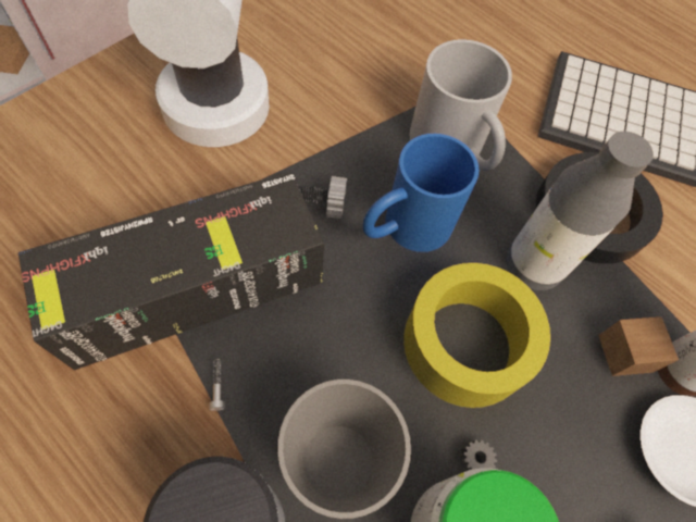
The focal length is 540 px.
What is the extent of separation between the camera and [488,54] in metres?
0.506

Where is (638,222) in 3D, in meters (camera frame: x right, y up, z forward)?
(0.276, 0.037, 0.511)

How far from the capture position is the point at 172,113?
521mm

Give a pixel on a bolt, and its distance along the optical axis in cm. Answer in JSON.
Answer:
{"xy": [327, 196], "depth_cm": 49.6}

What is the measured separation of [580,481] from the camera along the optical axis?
16.58 inches

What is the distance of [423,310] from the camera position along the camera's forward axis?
1.397 ft

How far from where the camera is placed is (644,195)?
20.57 inches

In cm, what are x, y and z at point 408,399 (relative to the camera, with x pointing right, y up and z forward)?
(4.9, -11.3, 44.1)

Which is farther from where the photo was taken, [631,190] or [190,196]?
[190,196]

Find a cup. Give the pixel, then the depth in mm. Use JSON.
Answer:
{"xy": [344, 448], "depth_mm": 417}

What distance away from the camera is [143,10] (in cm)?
41.4

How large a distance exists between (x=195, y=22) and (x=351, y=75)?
0.222 m

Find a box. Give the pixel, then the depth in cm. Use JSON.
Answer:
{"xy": [170, 270], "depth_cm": 39.9}

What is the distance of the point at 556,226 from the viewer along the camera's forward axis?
0.415 meters

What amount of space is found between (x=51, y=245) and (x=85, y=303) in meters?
0.058

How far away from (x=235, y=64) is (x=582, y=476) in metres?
0.462

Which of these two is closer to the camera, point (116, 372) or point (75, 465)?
point (75, 465)

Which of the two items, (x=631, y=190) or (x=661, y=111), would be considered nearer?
(x=631, y=190)

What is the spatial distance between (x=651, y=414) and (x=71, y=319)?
0.450 meters

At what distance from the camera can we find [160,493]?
0.980 feet
